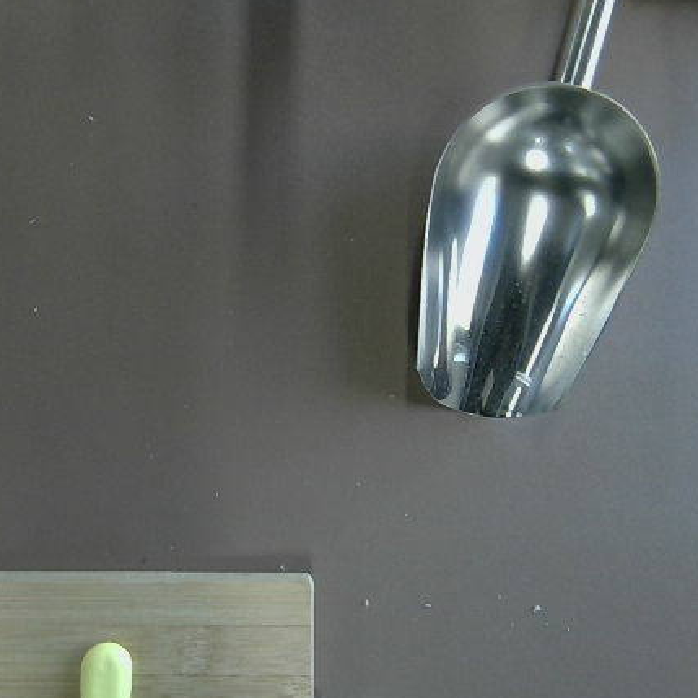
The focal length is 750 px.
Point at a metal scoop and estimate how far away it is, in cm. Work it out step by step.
Pixel: (536, 249)
Opposite edges: (433, 180), (655, 214)
Size in pixels = sqrt((655 - 433)**2 + (214 - 180)**2) = 225 px
Physical size ~ 9.6 cm
Distance from the camera = focal length * physical size / size in pixels = 750 * 9.6 / 225 = 32.0 cm
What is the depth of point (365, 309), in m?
0.360
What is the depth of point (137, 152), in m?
0.362
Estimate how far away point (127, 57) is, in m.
0.364
